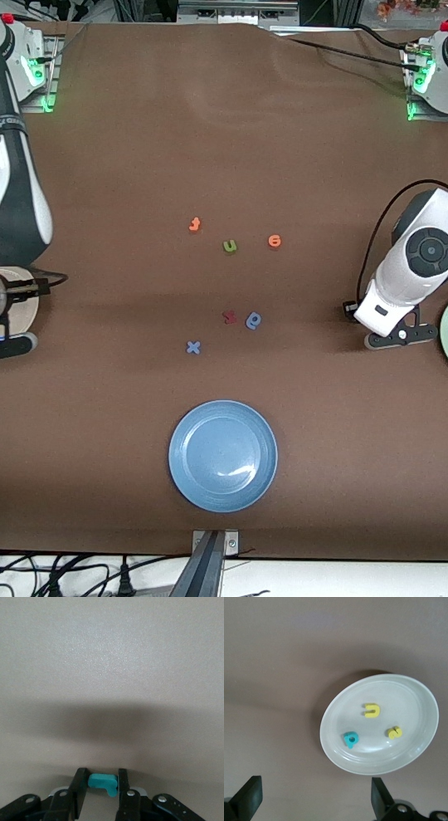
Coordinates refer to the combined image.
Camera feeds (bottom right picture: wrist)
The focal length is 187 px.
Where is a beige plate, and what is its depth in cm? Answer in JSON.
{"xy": [406, 700], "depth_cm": 30.7}
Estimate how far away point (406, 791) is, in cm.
42.0
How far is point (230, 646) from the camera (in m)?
0.26
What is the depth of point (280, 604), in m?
0.24
